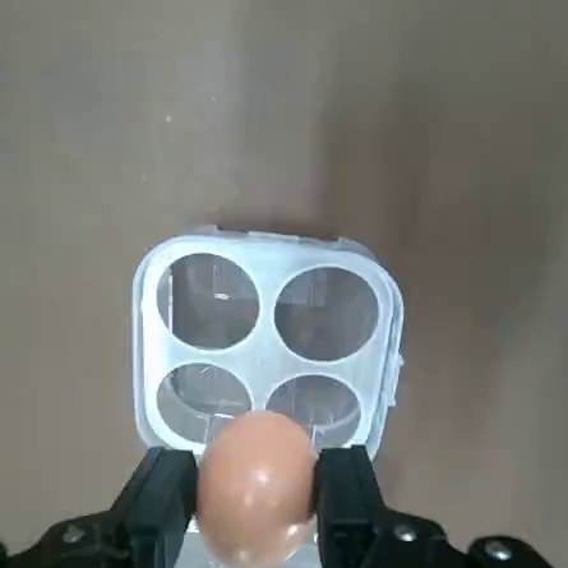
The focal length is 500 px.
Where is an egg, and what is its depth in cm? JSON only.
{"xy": [255, 471], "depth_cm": 12.4}
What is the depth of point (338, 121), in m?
0.20
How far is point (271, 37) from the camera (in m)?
0.19
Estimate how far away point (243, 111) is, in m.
0.20
